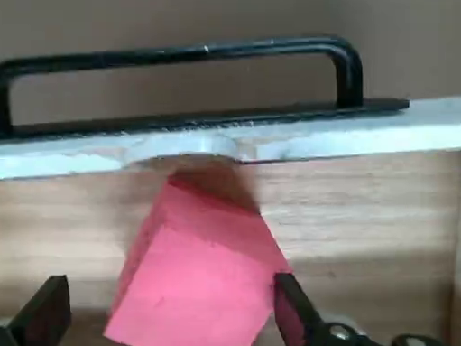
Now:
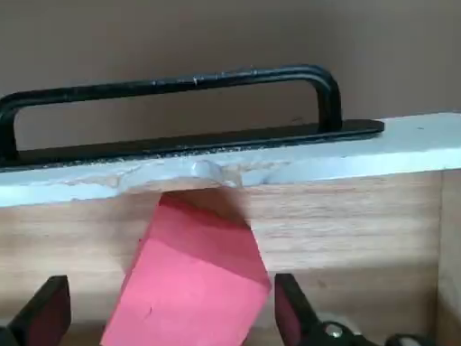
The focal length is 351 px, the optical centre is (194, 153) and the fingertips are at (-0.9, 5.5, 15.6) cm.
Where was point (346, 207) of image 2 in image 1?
[361, 193]
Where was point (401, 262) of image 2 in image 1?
[416, 253]
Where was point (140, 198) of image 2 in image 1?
[145, 179]
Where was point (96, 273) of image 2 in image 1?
[97, 258]
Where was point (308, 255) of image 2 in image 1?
[320, 243]
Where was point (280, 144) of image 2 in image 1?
[296, 120]
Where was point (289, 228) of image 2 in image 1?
[300, 214]
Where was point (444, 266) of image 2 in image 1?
out of view
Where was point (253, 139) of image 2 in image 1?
[267, 114]
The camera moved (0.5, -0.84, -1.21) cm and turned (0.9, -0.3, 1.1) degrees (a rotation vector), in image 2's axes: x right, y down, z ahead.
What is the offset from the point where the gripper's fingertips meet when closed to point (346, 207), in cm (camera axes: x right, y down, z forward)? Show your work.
In image 1: (361, 193)
Lens distortion: small
Without the rotation = (361, 193) rotated by (-0.9, 0.3, -1.1) degrees = (364, 195)
Disparity in x = 364 − 346 = 18 px
Pixels from centre = 364 − 194 = 170 px
Depth = (focal length × move right − pixels from centre × move ahead) / disparity = (351 × 0.5 − 170 × (-1.21)) / 18 = (175.5 − (-205.7)) / 18 = 381.2 / 18 = 21.2 cm
Right of the camera = (x − centre x) × depth / focal length = (346 − 194) × 21.2 / 351 = 9.2 cm
Down from the camera = (y − centre y) × depth / focal length = (207 − 153) × 21.2 / 351 = 3.3 cm
Offset = (right, down, depth) − fingertips = (9.2, 3.3, 21.2) − (-0.9, 5.5, 15.6) = (10.1, -2.2, 5.6) cm
Would closing now pinch that exact spot? no
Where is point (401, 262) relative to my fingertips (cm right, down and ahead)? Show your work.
In image 1: (416, 253)
Lens distortion: small
Without the rotation = (416, 253) rotated by (-0.9, 0.3, -1.1) degrees = (422, 255)
Disparity in x = 422 − 401 = 21 px
Pixels from centre = 422 − 194 = 228 px
Depth = (focal length × move right − pixels from centre × move ahead) / disparity = (351 × 0.5 − 228 × (-1.21)) / 21 = (175.5 − (-275.88)) / 21 = 451.38 / 21 = 21.5 cm
Right of the camera ≈ 12.9 cm
Down from the camera ≈ 6.8 cm
Offset = (right, down, depth) − fingertips = (12.9, 6.8, 21.5) − (-0.9, 5.5, 15.6) = (13.8, 1.3, 5.9) cm
Would closing now pinch that exact spot? no
